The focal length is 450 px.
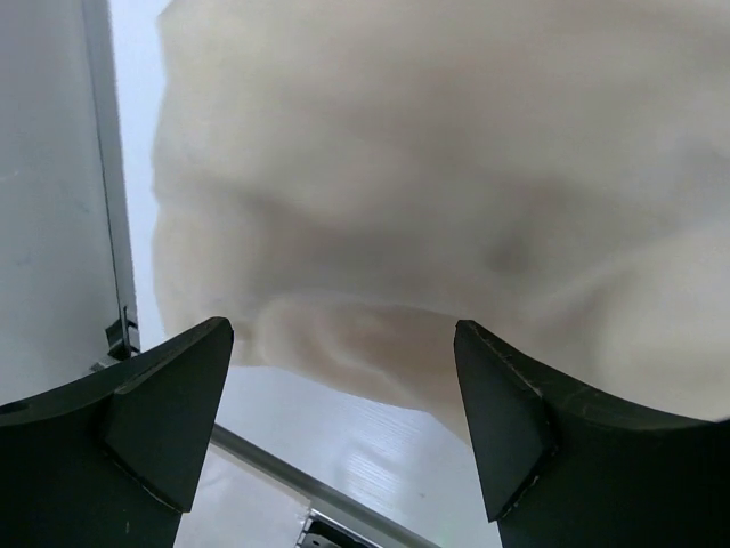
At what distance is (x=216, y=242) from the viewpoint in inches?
8.94

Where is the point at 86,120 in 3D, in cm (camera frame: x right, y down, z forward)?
(-16.1, -9.4, 26.4)

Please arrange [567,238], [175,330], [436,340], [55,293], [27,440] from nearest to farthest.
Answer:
[27,440], [567,238], [436,340], [175,330], [55,293]

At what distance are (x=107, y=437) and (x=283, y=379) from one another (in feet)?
0.626

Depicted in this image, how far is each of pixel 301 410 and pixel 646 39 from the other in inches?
9.51

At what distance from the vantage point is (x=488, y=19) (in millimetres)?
131

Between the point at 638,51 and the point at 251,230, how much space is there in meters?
0.162

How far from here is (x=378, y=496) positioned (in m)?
0.295

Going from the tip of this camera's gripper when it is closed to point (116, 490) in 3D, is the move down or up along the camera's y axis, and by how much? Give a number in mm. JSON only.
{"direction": "down", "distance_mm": 23}

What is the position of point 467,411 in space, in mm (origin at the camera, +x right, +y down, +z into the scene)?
(33, 40, 134)

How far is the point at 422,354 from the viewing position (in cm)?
21.2

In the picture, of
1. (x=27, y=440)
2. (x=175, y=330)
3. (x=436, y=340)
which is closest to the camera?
(x=27, y=440)

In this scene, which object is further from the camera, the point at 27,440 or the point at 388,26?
the point at 388,26

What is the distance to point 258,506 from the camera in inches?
14.27

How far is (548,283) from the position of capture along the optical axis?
6.64 inches

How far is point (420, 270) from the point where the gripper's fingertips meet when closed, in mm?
54

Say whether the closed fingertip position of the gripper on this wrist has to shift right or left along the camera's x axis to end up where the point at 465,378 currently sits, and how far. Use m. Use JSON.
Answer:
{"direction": "right", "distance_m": 0.038}

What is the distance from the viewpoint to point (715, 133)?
0.125 meters

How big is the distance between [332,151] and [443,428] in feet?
0.500

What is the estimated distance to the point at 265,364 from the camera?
0.266 metres

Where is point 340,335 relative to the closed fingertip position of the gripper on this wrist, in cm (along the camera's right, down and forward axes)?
(-0.3, 1.2, 7.8)

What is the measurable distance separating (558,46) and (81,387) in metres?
0.149

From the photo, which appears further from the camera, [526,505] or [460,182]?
[460,182]

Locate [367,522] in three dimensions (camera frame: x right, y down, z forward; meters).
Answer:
(0.008, 0.177, 0.323)

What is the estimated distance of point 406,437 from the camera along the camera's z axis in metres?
0.251

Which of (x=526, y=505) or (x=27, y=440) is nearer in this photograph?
(x=27, y=440)

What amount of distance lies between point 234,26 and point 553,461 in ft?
0.558
